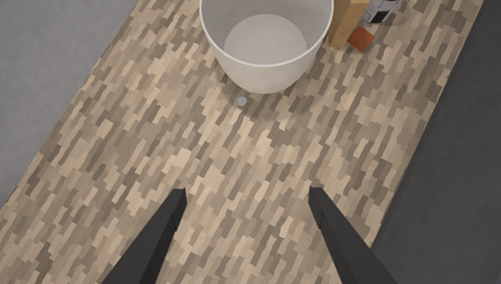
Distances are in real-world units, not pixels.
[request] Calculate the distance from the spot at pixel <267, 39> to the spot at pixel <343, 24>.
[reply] 18.4 cm
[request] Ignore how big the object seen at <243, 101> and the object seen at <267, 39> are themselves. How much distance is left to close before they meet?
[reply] 1.8 cm
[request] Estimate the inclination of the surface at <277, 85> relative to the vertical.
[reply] 5 degrees
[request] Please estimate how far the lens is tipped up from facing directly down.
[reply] 9 degrees
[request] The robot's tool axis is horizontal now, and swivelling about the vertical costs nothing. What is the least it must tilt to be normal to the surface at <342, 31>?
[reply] 0 degrees
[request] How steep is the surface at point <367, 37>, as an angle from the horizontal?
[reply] 0 degrees
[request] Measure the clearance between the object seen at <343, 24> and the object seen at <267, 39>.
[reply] 4.0 cm
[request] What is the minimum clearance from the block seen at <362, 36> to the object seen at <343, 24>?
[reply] 1.0 cm
